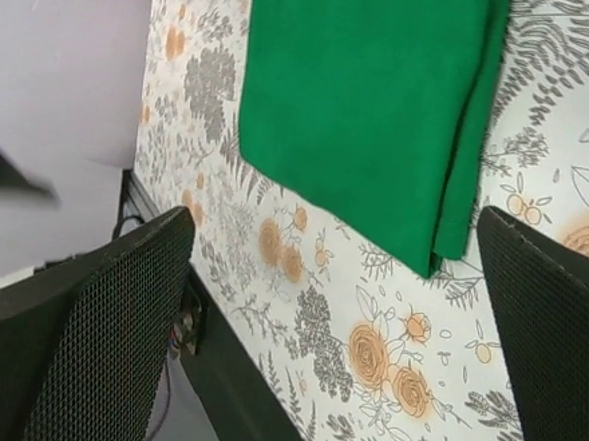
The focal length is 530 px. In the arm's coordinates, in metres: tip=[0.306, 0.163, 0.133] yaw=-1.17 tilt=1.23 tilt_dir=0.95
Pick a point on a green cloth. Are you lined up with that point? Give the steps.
Green cloth: pixel (379, 18)
Spot straight below the gripper: (579, 207)
Gap right in the image ≈ -0.099 m
Gap up in the image ≈ 0.102 m
Image right, in the arm's axes = (cos(yaw), sin(yaw)) = (cos(-1.17), sin(-1.17)) = (0.390, -0.921)
Image up, in the arm's axes = (-sin(yaw), cos(yaw)) = (0.921, 0.390)
Move = gap right * image right + gap up * image up = -0.099 * (0.390, -0.921) + 0.102 * (0.921, 0.390) = (0.055, 0.131) m
Goal = tip + move = (0.306, 0.163) + (0.055, 0.131) = (0.361, 0.294) m
Distance to move = sqrt(0.055^2 + 0.131^2) = 0.142 m
Lined up (within 0.02 m)? 0.142 >= 0.02, so no
